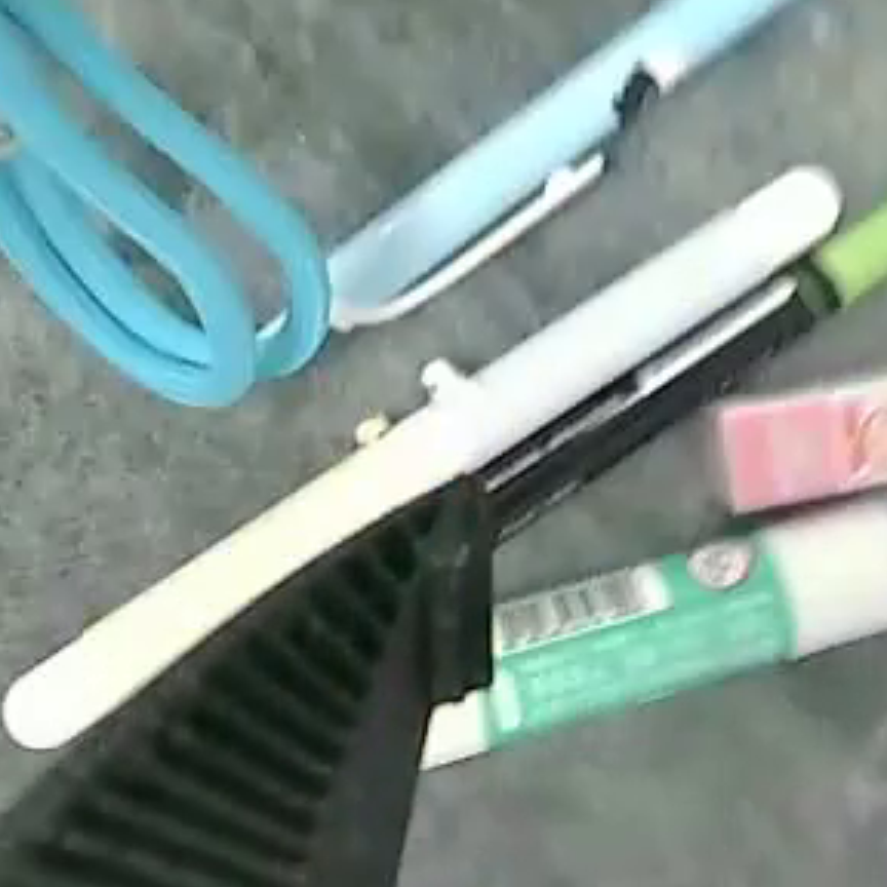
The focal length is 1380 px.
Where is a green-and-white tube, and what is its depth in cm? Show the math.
Location: (799, 586)
Opposite edges: (645, 566), (681, 687)
Apparent size = √((681 − 645)² + (687 − 566)²) = 126 px
Real size ≈ 1.8 cm
Distance = focal length × real size / apparent size = 1380 × 1.8 / 126 = 19.7 cm
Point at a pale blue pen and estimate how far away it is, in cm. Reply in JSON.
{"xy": [537, 161], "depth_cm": 20.7}
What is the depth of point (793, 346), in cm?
22.3
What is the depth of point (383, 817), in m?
0.101
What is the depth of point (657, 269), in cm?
20.9
